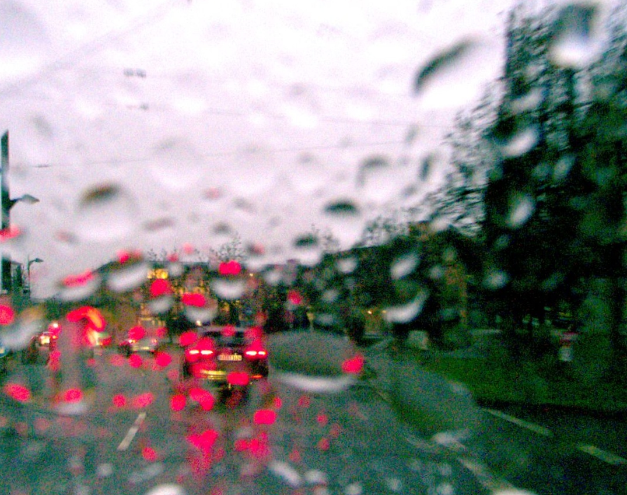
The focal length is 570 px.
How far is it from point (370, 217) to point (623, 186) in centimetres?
2462

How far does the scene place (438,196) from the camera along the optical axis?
15.8 m

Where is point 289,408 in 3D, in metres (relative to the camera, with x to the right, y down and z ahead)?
(-0.53, 3.24, 11.20)

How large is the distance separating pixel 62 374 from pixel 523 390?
14502 mm

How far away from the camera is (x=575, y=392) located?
11368 millimetres

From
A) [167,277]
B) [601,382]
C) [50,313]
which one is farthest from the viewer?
[167,277]

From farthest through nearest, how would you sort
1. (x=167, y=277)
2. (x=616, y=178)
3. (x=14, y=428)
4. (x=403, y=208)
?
(x=167, y=277) → (x=403, y=208) → (x=14, y=428) → (x=616, y=178)

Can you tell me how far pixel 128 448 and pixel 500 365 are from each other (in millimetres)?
13831

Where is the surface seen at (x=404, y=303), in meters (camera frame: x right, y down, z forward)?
(6.19, 3.99, 40.44)

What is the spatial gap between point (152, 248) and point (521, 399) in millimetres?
40418

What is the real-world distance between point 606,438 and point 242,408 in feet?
21.5

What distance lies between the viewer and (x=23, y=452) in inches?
676

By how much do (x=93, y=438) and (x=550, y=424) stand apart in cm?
662

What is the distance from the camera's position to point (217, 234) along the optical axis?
38.4 meters

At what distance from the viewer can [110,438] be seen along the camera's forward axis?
707 centimetres

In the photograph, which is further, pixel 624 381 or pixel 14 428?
pixel 14 428

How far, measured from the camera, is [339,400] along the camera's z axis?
38.0 feet

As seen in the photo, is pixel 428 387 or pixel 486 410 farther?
pixel 428 387

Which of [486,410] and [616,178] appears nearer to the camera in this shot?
[486,410]

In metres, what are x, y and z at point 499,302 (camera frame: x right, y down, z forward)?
(7.73, 2.38, 24.70)

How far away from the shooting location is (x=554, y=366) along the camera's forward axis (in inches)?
679

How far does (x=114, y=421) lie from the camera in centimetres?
854

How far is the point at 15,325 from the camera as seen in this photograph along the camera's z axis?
1793 centimetres
